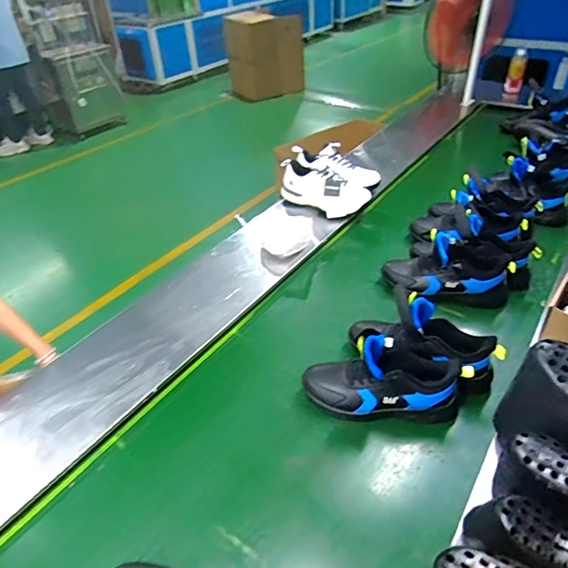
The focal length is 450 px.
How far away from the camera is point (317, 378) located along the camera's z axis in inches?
33.77

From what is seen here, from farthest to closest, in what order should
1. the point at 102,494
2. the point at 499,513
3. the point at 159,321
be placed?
the point at 159,321 → the point at 102,494 → the point at 499,513

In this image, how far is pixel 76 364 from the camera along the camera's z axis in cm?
92.9

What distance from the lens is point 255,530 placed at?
0.698 meters

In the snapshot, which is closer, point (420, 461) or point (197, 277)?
point (420, 461)

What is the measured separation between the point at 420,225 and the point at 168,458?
0.945 m

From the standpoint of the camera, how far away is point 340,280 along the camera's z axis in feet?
3.965

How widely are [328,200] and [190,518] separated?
3.190 ft

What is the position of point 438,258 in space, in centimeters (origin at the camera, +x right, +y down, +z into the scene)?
(36.5, -6.0, 105.4)

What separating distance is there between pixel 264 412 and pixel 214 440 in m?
0.107

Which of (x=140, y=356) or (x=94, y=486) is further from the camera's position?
(x=140, y=356)

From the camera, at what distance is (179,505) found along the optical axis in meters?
0.739

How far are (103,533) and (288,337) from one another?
528mm

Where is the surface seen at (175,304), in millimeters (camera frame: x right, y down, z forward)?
(-269, 51, 1104)

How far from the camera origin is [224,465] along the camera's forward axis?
0.782m

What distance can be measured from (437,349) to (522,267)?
1.342 feet

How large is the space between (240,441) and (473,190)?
962 millimetres

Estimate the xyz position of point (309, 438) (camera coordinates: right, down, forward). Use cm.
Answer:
(4.6, 28.2, 81.5)

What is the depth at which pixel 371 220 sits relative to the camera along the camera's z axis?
4.939ft

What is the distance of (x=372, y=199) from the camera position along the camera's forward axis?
1415 mm

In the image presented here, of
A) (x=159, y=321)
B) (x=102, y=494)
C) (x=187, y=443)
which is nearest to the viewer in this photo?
(x=102, y=494)

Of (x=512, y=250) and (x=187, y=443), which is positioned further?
(x=512, y=250)

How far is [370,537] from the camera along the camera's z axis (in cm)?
70.8
